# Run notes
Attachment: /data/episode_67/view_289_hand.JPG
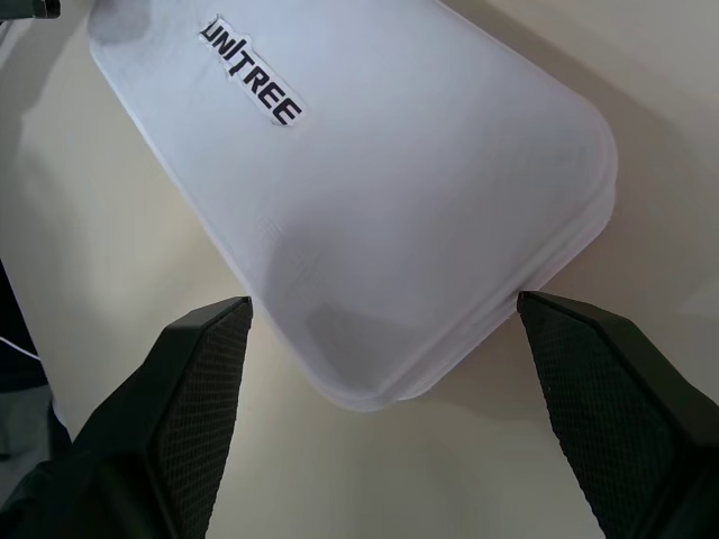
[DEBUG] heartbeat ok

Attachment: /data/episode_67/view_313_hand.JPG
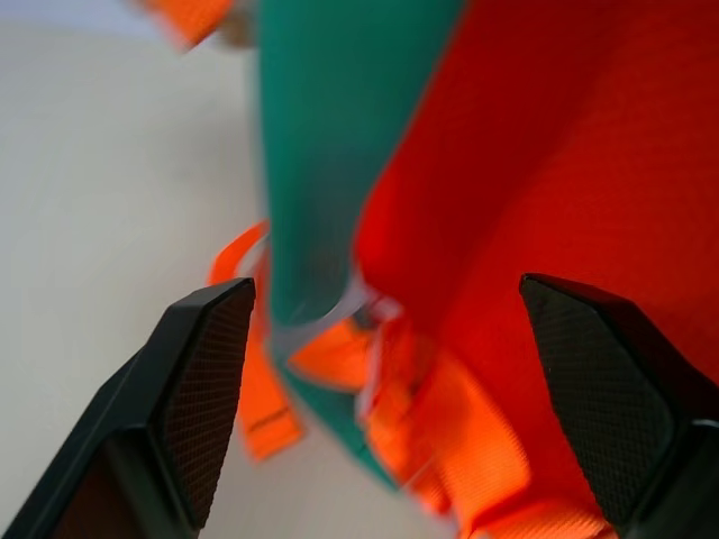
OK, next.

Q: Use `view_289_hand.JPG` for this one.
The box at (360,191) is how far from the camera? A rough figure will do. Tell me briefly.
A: Depth: 4 in.
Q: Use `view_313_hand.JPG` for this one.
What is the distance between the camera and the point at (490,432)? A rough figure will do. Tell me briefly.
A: Close to 5 in.
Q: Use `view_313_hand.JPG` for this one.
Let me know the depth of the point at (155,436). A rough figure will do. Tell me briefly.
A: About 2 in from the camera.
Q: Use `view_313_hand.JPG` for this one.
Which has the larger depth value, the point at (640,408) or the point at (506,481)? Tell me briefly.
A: The point at (506,481) is further.
